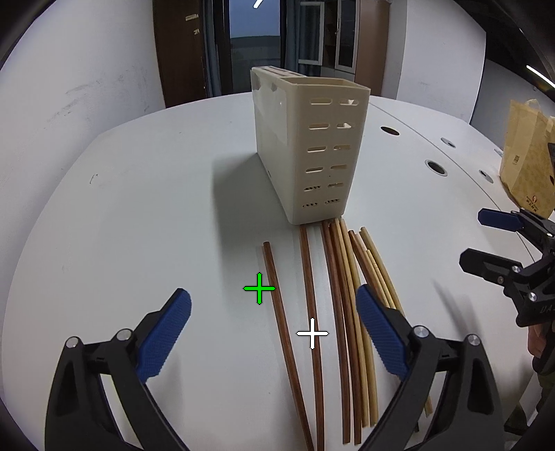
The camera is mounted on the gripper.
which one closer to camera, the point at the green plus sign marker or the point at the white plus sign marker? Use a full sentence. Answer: Comparing how far the point at the green plus sign marker and the point at the white plus sign marker are from the camera, the nearer is the point at the white plus sign marker.
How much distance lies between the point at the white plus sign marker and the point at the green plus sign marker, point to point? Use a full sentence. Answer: Taking depth into account, the point at the white plus sign marker and the point at the green plus sign marker are 3 inches apart.
